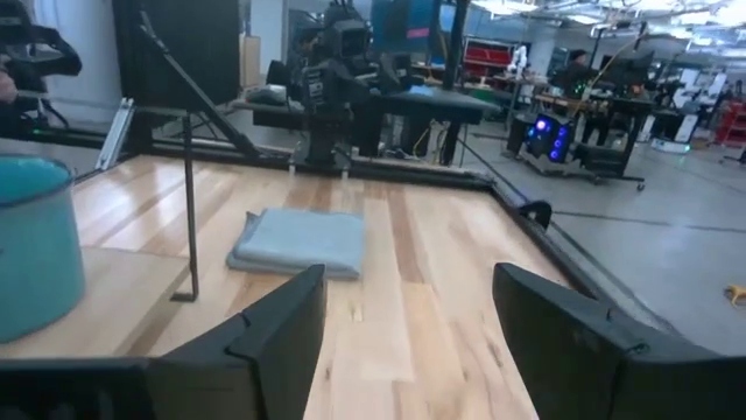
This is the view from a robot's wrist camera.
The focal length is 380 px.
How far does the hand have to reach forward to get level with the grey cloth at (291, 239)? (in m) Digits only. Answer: 0.335
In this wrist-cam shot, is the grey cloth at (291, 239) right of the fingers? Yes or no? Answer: No.
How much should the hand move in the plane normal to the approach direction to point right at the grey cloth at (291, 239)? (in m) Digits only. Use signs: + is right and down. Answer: -0.114, 0.143
